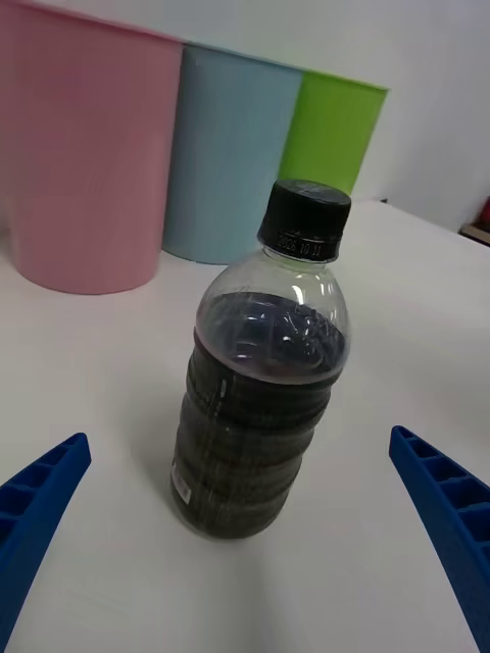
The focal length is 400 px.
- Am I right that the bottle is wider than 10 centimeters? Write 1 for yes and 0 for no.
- 0
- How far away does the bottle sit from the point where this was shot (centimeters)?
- 15.4 centimeters.
